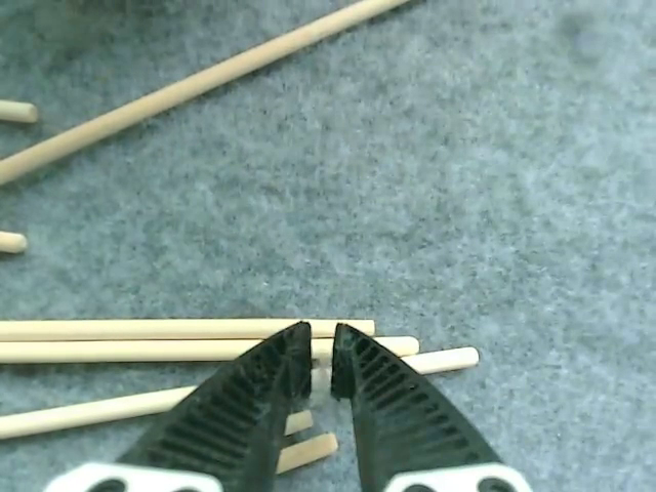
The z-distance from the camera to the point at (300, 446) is 5.1 inches.
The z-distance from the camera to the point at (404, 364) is 4.2 inches.
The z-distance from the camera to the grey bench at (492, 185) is 5.8 inches.
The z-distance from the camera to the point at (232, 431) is 3.4 inches.
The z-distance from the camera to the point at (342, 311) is 5.5 inches.
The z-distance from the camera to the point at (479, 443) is 3.3 inches.
